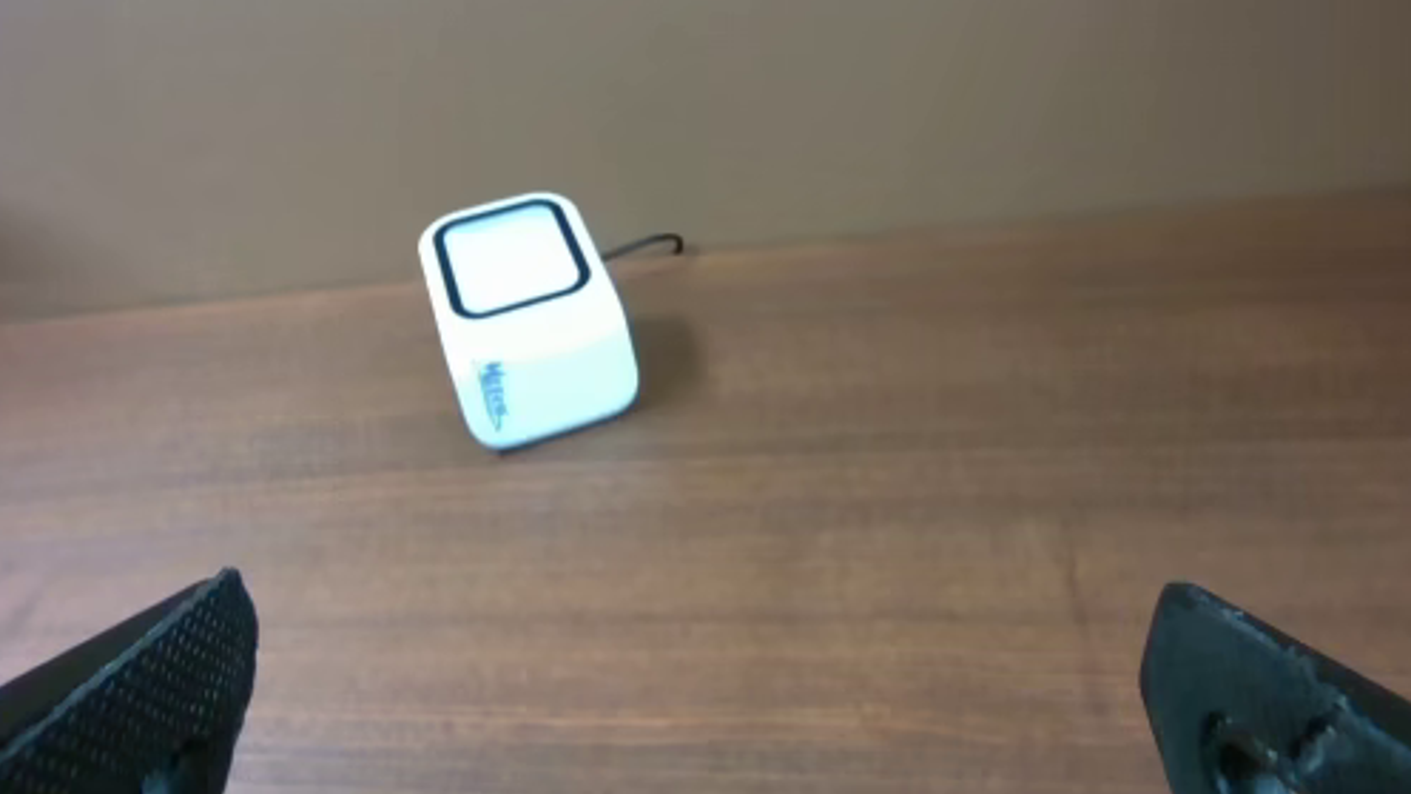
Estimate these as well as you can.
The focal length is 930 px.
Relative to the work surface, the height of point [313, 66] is 16.1 centimeters.
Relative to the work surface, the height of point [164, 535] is 0.0 centimeters.
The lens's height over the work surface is 25.8 centimeters.
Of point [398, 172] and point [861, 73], point [398, 172] is lower.
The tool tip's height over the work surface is 18.6 centimeters.
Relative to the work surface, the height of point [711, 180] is 5.1 centimeters.
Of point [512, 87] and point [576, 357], point [576, 357] is lower.
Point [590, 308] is 5.4 centimeters above the work surface.
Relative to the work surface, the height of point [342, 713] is 0.0 centimeters.
